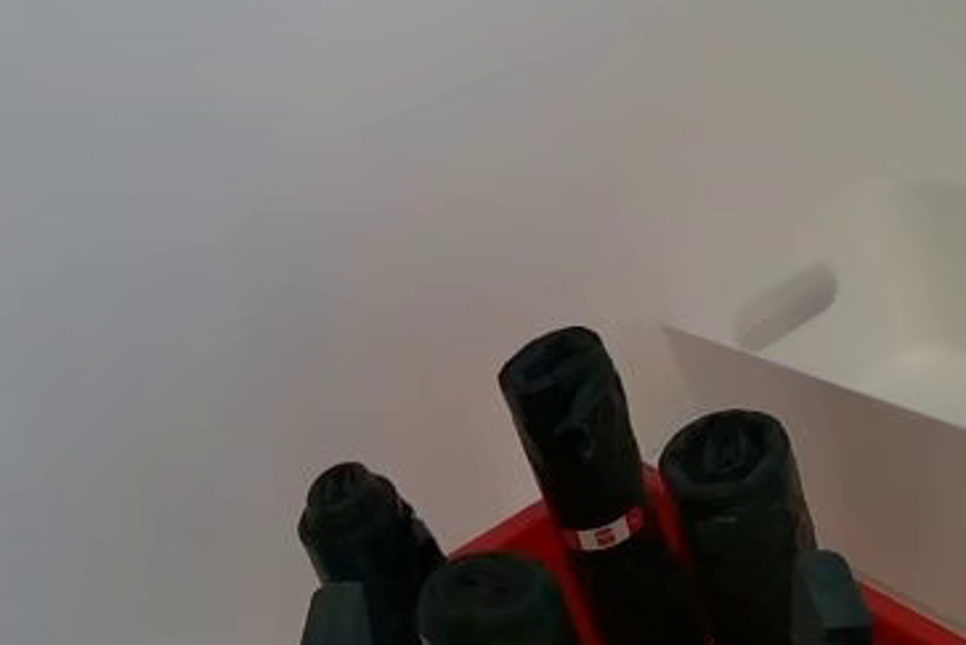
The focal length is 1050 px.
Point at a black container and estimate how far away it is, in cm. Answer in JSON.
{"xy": [561, 386], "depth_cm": 39.3}
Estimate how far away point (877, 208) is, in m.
0.609
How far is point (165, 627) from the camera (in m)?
0.506
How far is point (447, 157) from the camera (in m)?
0.535
